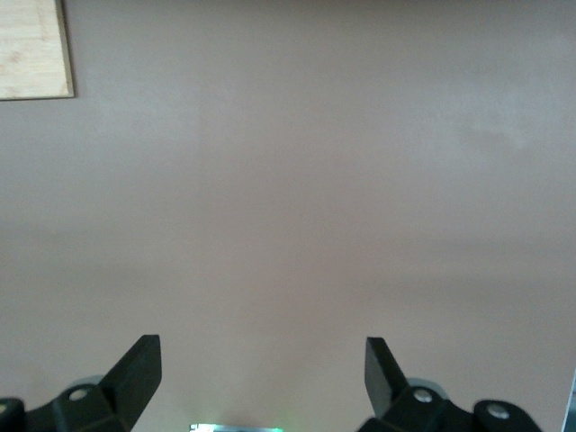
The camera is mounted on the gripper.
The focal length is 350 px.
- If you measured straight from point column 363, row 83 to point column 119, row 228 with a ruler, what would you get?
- 51.8 centimetres
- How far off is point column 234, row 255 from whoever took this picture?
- 66.1 centimetres
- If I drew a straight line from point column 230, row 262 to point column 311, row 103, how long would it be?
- 32.6 centimetres
